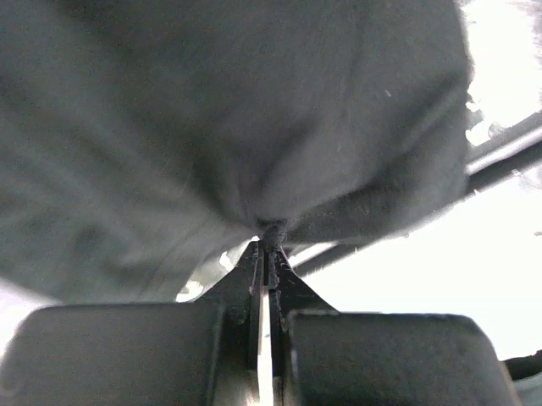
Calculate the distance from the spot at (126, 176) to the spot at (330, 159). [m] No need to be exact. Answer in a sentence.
The distance from the spot at (126, 176) to the spot at (330, 159) is 0.10 meters.

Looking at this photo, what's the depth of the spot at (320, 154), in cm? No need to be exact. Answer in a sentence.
The spot at (320, 154) is at a depth of 16 centimeters.

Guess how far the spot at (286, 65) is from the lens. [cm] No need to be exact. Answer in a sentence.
The z-distance from the camera to the spot at (286, 65) is 14 centimeters.

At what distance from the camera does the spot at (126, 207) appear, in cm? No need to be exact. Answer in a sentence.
Along the camera's viewing axis, the spot at (126, 207) is 17 centimeters out.

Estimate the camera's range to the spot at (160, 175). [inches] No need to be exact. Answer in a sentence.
In camera coordinates, the spot at (160, 175) has a depth of 6 inches.

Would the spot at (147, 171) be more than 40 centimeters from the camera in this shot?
No.

